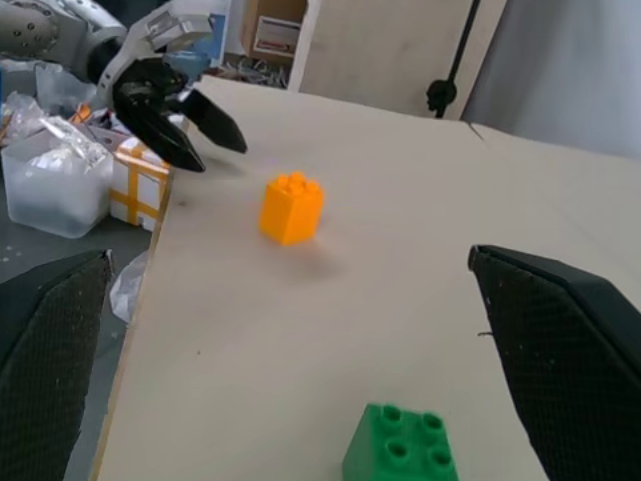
Report the point-to-point distance between the orange-yellow cube seen at (291, 207) and the green cube seen at (399, 469). Give it in inches. Reply in plain English.
Answer:
Around 7.9 inches, point to point.
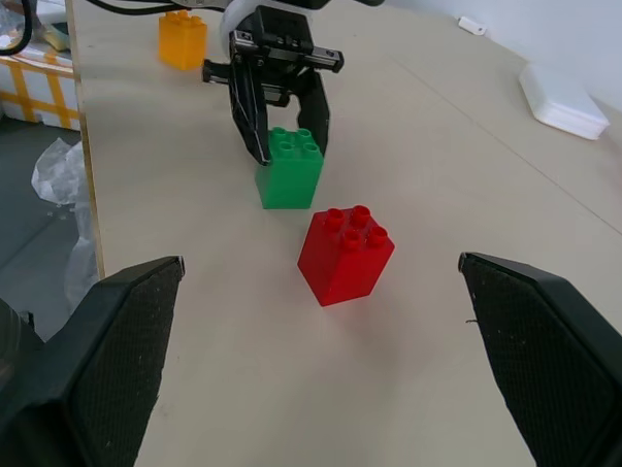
Report the point-to-point distance between the orange-yellow cube seen at (184, 38) and the point at (365, 232). Give it in inches. Reply in plain English.
Answer:
Around 10.3 inches, point to point.
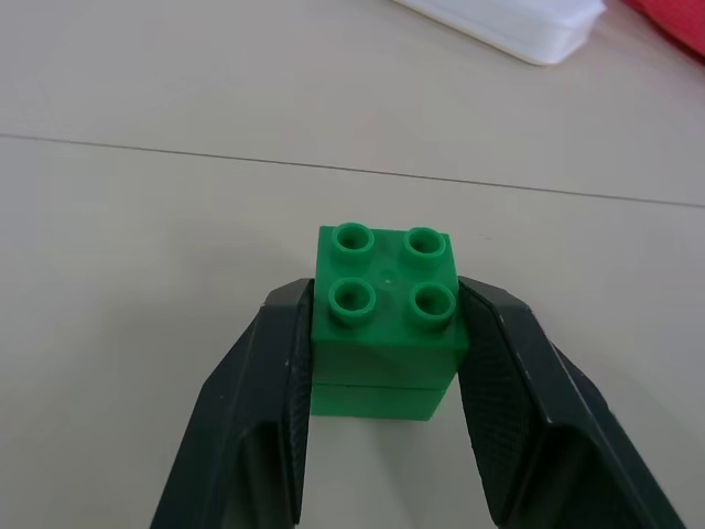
Report the point-to-point distance between the point at (301, 328) and the green brick seen at (384, 320). Give it in inches. Reply in plain English.
Answer:
Around 0.7 inches, point to point.
